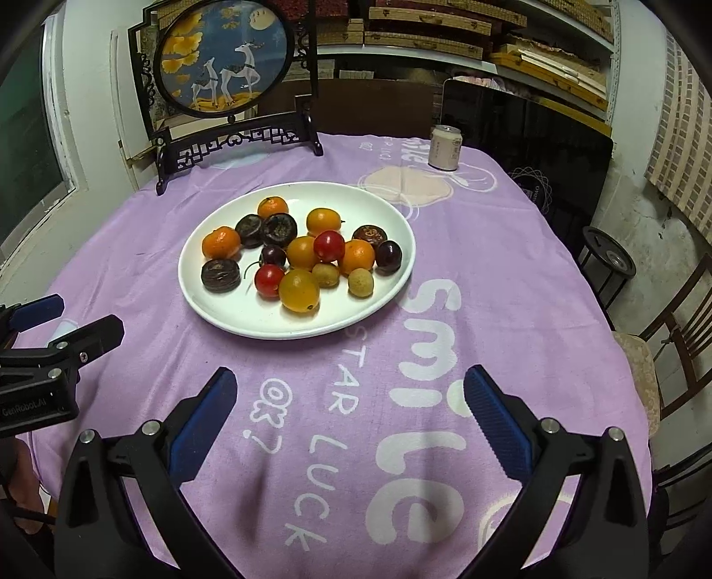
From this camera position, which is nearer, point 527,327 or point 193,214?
point 527,327

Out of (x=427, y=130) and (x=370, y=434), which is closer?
(x=370, y=434)

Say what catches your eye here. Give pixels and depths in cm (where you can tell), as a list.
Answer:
- white oval plate (378, 209): 33.1 cm
- black stand (223, 58)
- pale can (445, 147): 47.1 cm
- dark panel (534, 147): 93.3 cm

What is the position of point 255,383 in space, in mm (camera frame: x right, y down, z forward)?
(-78, 74, 201)

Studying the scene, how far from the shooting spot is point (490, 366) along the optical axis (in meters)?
0.209

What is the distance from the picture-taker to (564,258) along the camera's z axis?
303mm

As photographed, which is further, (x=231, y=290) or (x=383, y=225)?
(x=383, y=225)

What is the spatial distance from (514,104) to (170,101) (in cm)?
124.4

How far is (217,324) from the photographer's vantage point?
0.198 meters

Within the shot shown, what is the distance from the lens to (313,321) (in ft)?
0.778

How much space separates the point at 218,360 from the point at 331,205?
0.246 meters

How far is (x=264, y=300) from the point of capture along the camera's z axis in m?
0.253

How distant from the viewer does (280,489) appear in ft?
0.477

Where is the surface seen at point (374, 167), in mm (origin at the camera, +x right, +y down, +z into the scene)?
(42, -242, 498)

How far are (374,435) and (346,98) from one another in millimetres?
1285

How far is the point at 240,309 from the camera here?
0.800ft

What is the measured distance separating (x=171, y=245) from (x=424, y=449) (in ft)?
1.265

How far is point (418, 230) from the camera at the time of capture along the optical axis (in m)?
0.343
